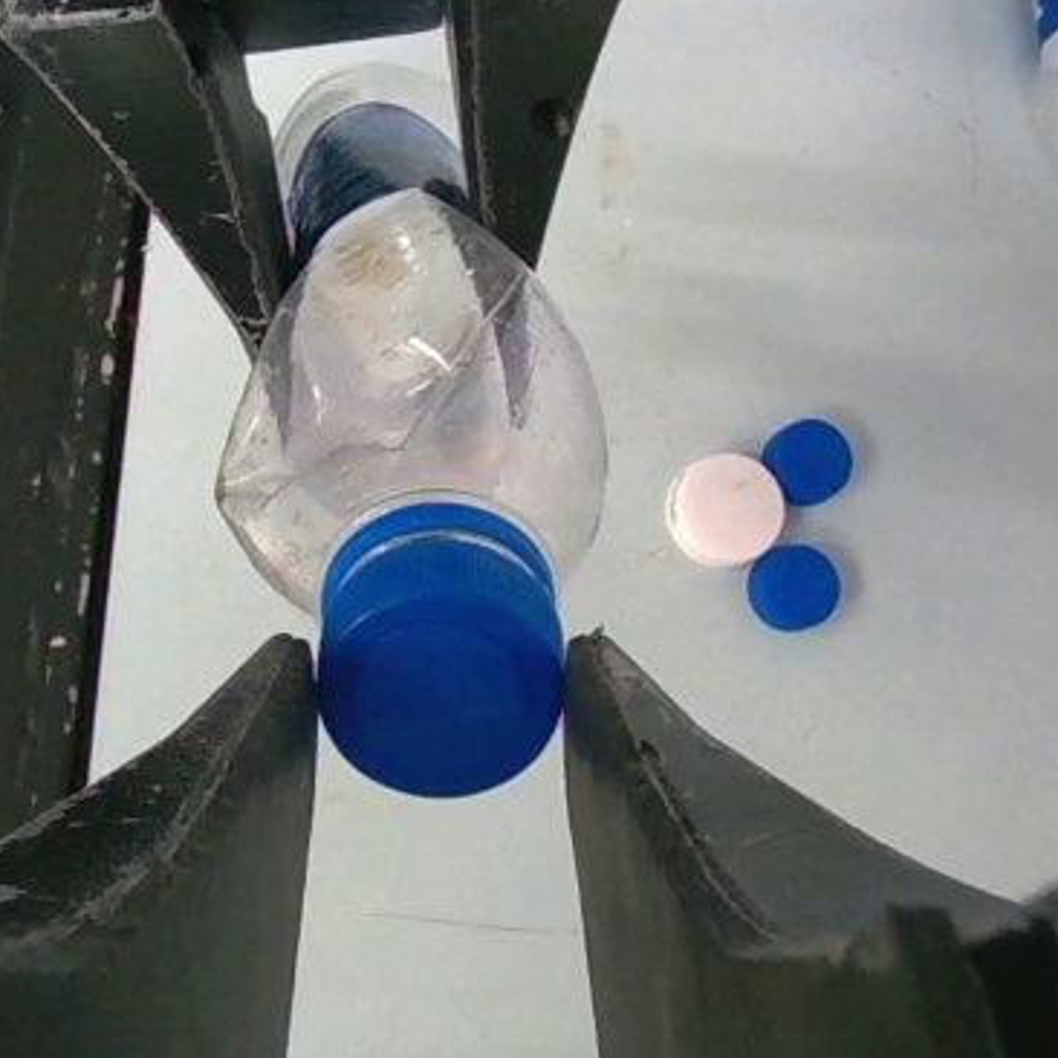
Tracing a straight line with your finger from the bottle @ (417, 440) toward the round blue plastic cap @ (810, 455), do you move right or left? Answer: Right.
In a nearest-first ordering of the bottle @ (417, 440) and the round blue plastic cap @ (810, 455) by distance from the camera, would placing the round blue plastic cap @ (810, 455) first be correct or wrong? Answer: Wrong.
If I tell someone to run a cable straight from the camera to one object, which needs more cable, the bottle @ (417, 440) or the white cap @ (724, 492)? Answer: The white cap.
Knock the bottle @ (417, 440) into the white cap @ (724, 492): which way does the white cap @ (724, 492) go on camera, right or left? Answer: Right.
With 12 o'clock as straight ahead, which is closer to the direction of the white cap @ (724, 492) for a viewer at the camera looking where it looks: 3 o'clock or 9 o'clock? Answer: 3 o'clock.
